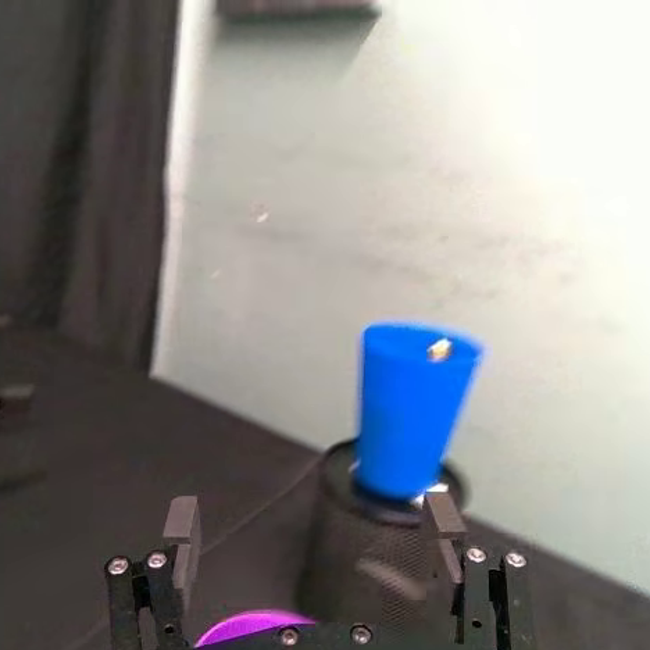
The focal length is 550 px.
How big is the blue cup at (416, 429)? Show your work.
Physical size ≈ 9.6 cm
Edge pixels: (412, 497), (423, 325)
Size in the image = √((423 − 412)² + (497 − 325)²) = 172 px
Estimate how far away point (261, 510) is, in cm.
43.5
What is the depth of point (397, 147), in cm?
74.6
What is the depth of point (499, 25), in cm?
65.2
